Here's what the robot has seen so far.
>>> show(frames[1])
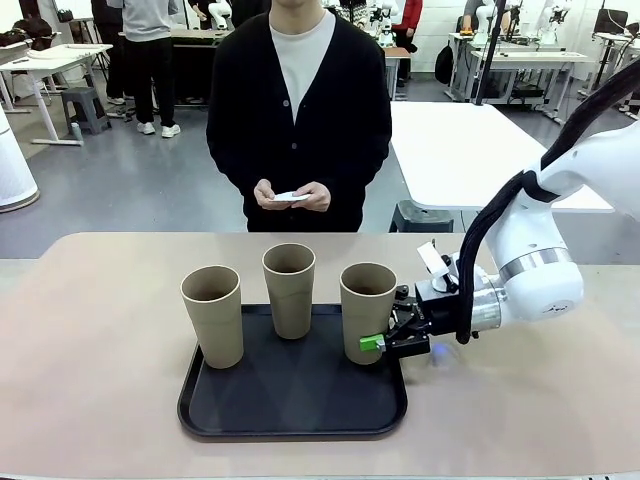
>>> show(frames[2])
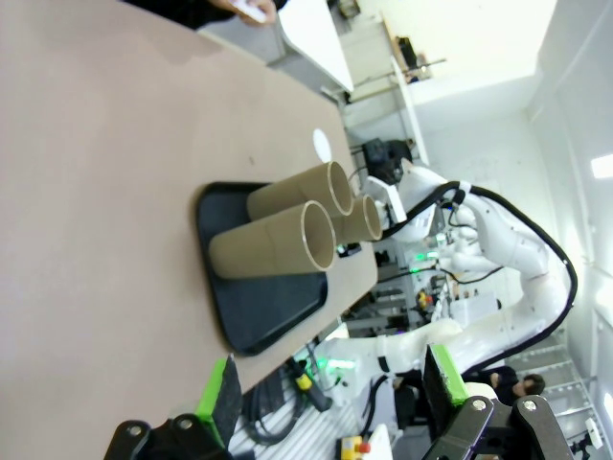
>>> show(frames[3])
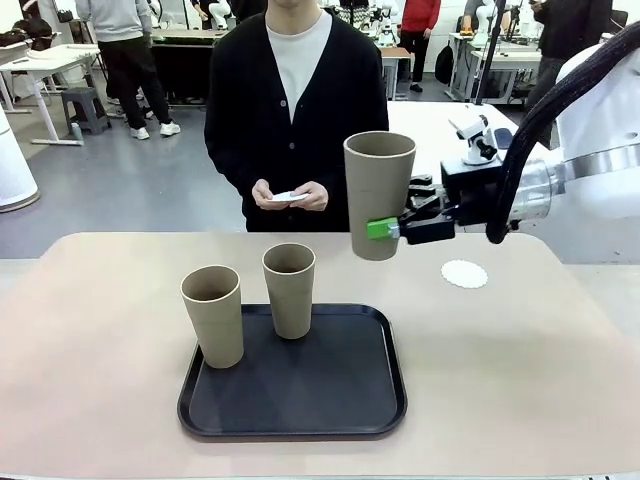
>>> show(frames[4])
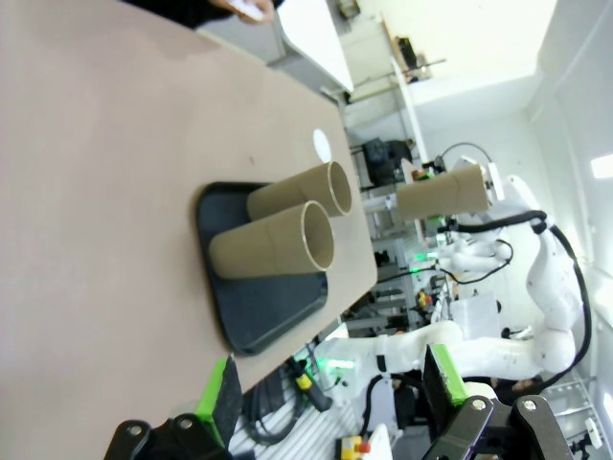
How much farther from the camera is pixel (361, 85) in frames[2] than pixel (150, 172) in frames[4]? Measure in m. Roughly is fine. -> 3.5
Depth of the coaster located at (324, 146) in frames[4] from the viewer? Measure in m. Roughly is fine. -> 0.9
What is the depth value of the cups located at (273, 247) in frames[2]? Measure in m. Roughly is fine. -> 0.4
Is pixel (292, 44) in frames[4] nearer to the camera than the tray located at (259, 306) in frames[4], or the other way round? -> tray located at (259, 306) in frames[4]
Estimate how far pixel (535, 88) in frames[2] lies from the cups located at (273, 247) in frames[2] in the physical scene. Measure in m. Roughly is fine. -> 4.5
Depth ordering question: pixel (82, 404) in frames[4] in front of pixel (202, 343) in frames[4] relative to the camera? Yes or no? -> yes
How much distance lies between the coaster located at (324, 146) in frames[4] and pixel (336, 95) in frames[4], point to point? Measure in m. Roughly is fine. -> 3.3
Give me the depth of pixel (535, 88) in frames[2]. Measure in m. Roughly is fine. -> 3.4
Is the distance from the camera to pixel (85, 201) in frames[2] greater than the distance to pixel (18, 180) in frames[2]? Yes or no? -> yes
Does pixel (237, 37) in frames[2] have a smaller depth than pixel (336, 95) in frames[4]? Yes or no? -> yes
